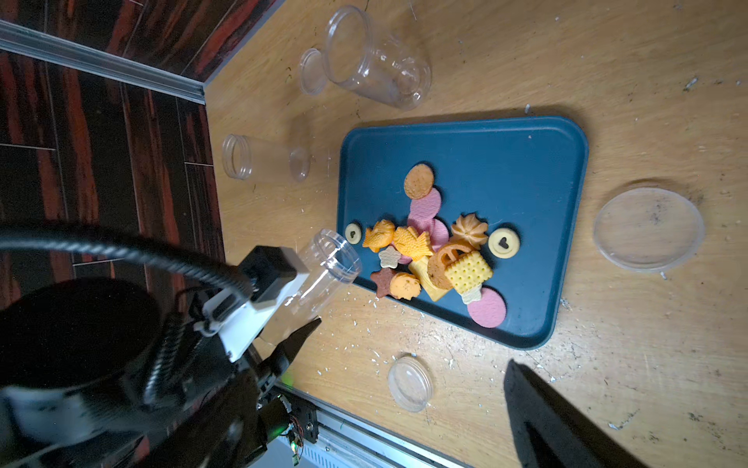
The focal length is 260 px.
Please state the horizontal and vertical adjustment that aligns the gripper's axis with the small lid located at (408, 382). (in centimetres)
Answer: 4.1 right, then 26.0 down
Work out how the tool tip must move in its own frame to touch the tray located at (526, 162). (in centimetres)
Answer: 14.7 right, then 2.9 up, then 20.3 forward
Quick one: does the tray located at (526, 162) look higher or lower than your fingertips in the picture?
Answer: Higher
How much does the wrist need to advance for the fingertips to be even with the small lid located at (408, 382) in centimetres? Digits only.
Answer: 18.4
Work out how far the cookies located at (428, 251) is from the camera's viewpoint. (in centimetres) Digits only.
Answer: 31.5
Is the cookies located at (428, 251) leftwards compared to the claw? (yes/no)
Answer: No
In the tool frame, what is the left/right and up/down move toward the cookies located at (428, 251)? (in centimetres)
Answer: 5.8 right, then 7.3 down
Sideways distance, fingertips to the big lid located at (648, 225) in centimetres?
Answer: 22.1 right
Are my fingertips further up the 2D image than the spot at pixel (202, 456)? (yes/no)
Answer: Yes
